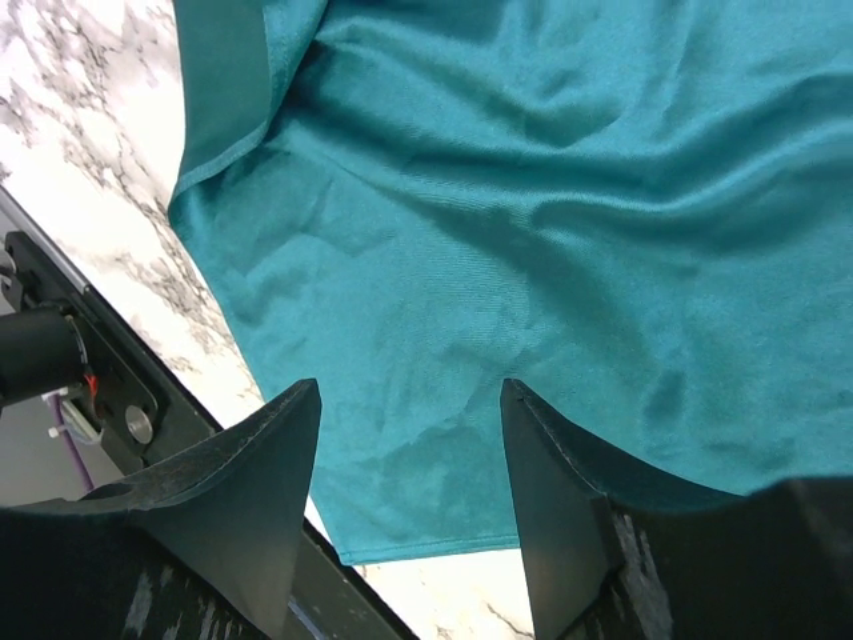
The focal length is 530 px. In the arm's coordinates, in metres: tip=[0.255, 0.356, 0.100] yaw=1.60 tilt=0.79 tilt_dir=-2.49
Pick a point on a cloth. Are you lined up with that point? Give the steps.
Cloth: at (584, 199)
Going straight down, the gripper lands at: (516, 325)
Gap right in the image ≈ 0.026 m
Gap up in the image ≈ 0.051 m
Image right, in the arm's axes = (cos(yaw), sin(yaw)) = (cos(1.60), sin(1.60)) = (-0.029, 1.000)
Image up, in the arm's axes = (-sin(yaw), cos(yaw)) = (-1.000, -0.029)
Move = gap right * image right + gap up * image up = 0.026 * (-0.029, 1.000) + 0.051 * (-1.000, -0.029) = (-0.052, 0.025) m
New position = tip + move = (0.255, 0.356) + (-0.052, 0.025) = (0.203, 0.381) m
Distance to move = sqrt((-0.052)^2 + 0.025^2) = 0.058 m
Lined up (within 0.02 m)? 0.058 >= 0.02, so no
